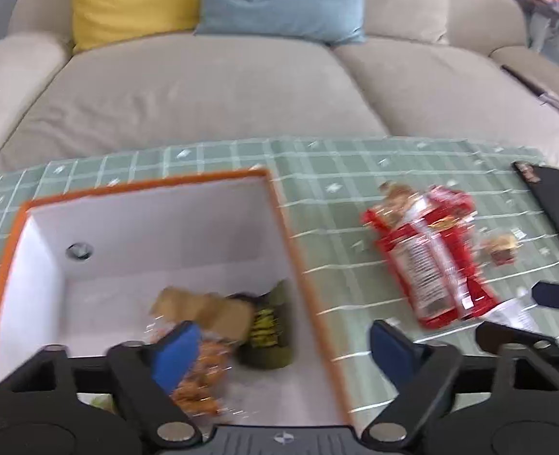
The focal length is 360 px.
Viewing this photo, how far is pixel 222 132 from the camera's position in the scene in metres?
0.527

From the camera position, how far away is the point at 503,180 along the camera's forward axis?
1.670ft

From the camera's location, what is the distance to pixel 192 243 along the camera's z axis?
0.320 metres

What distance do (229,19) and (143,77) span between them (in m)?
0.312

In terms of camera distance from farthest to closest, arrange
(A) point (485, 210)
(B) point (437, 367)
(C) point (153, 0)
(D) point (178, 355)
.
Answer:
1. (C) point (153, 0)
2. (A) point (485, 210)
3. (D) point (178, 355)
4. (B) point (437, 367)

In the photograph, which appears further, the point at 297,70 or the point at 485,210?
the point at 297,70

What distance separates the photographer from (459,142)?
0.573m

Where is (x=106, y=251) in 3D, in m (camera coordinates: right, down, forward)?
(-0.157, 0.021, 0.301)

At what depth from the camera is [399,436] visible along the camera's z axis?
5.4cm

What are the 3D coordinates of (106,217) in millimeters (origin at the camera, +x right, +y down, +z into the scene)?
(-143, -9, 275)

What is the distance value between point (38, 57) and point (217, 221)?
0.821 metres

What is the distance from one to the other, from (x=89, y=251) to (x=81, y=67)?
0.636 metres

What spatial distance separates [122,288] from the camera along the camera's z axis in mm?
320

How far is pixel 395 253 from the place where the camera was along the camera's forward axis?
345 mm

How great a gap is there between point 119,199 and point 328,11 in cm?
79.4

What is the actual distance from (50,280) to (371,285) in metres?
0.309

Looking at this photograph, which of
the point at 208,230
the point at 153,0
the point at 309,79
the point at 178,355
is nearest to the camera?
the point at 178,355

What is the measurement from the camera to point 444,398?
7.2 cm

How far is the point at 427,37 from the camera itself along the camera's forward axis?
3.113ft

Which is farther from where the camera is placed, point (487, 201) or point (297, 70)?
point (297, 70)

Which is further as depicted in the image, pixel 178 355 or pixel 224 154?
pixel 224 154

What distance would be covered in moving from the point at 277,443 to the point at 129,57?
86.3cm

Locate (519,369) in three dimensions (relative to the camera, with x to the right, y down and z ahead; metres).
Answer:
(0.064, 0.037, 0.075)
